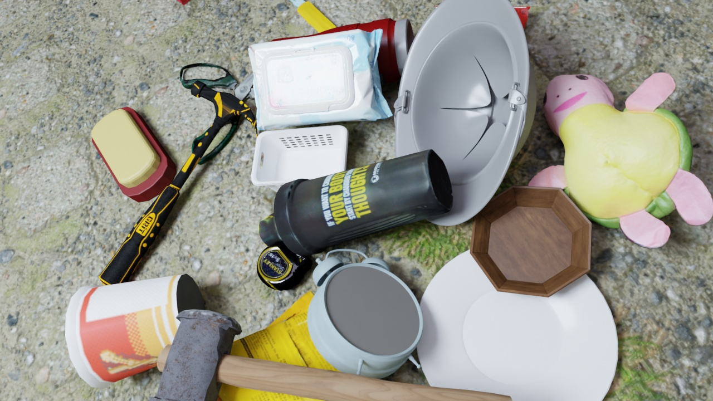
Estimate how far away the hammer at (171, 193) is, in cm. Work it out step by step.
Edge pixels: (220, 91), (126, 282)
Actual size across the line of sight ~ 30.2 cm
Apparent size = sqrt((220 - 126)**2 + (282 - 91)**2) = 213 px
Focal length ~ 510 px
Depth = focal length * actual size / apparent size = 510 * 30.2 / 213 = 72.3 cm
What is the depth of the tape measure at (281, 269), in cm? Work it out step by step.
Edge pixels: (260, 254), (302, 279)
Actual size across the line of sight ~ 6.2 cm
Apparent size = sqrt((302 - 260)**2 + (279 - 254)**2) = 49 px
Depth = focal length * actual size / apparent size = 510 * 6.2 / 49 = 64.5 cm
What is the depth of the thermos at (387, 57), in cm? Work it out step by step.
Edge pixels: (275, 40), (408, 19)
Actual size across the line of sight ~ 18.9 cm
Apparent size = sqrt((408 - 275)**2 + (40 - 19)**2) = 135 px
Depth = focal length * actual size / apparent size = 510 * 18.9 / 135 = 71.4 cm
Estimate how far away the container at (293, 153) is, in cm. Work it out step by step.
Edge pixels: (252, 162), (346, 154)
Actual size across the line of sight ~ 12.8 cm
Apparent size = sqrt((346 - 252)**2 + (162 - 154)**2) = 94 px
Depth = focal length * actual size / apparent size = 510 * 12.8 / 94 = 69.4 cm
